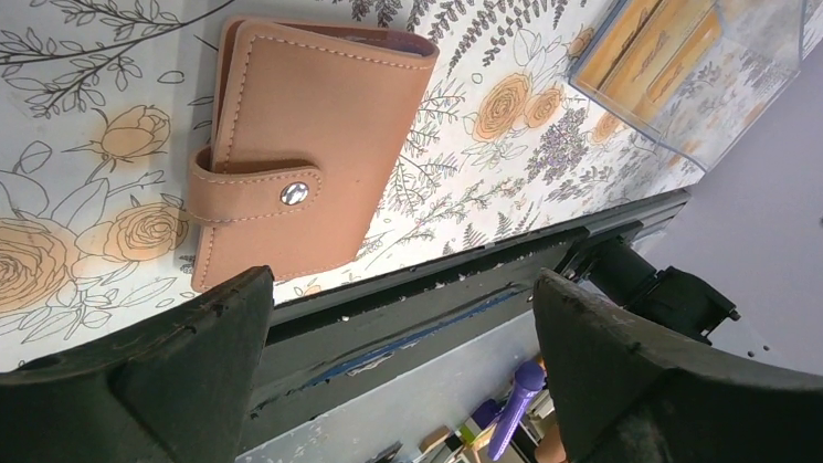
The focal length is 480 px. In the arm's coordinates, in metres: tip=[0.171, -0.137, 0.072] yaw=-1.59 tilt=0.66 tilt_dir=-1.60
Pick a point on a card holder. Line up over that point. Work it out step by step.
Card holder: at (319, 91)
Where the gripper would land: (323, 190)
Gap right in the image ≈ 0.005 m
Gap up in the image ≈ 0.040 m
Image right, in the arm's axes = (cos(yaw), sin(yaw)) = (cos(-1.59), sin(-1.59)) = (-0.019, -1.000)
Image up, in the arm's axes = (-sin(yaw), cos(yaw)) = (1.000, -0.019)
Move = gap right × image right + gap up × image up = 0.005 × (-0.019, -1.000) + 0.040 × (1.000, -0.019) = (0.040, -0.006) m
New position = tip + move = (0.171, -0.137) + (0.040, -0.006) = (0.211, -0.143) m
Length of the move = √(0.040² + (-0.006)²) = 0.040 m
Already lined up (within 0.02 m)? 0.040 ≥ 0.02, so no
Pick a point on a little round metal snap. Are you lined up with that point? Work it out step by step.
Little round metal snap: at (294, 193)
Where the gripper would land: (323, 190)
Gap right in the image ≈ -0.011 m
Gap up in the image ≈ 0.007 m
Image right, in the arm's axes = (cos(yaw), sin(yaw)) = (cos(-1.59), sin(-1.59)) = (-0.019, -1.000)
Image up, in the arm's axes = (-sin(yaw), cos(yaw)) = (1.000, -0.019)
Move = gap right × image right + gap up × image up = -0.011 × (-0.019, -1.000) + 0.007 × (1.000, -0.019) = (0.007, 0.011) m
New position = tip + move = (0.171, -0.137) + (0.007, 0.011) = (0.178, -0.126) m
Length of the move = √(0.007² + 0.011²) = 0.013 m
Lined up (within 0.02 m)? 0.013 < 0.02, so yes
